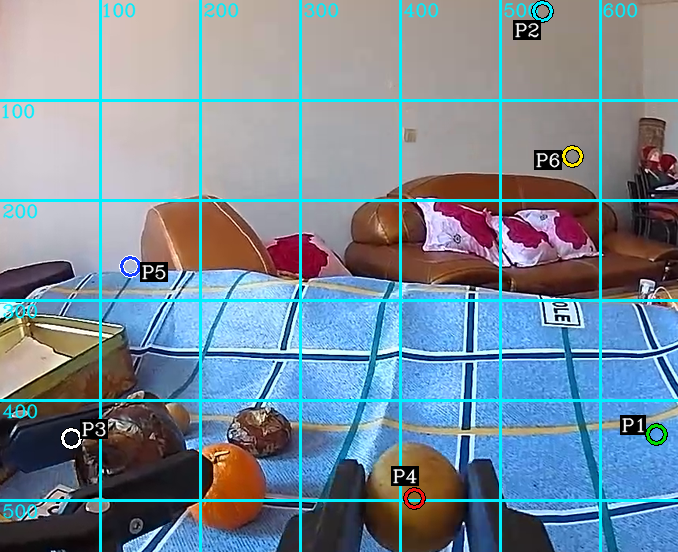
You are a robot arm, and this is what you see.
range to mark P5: 2.5 m
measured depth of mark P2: 3.1 m
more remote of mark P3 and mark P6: Mark P6
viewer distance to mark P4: 0.1 m
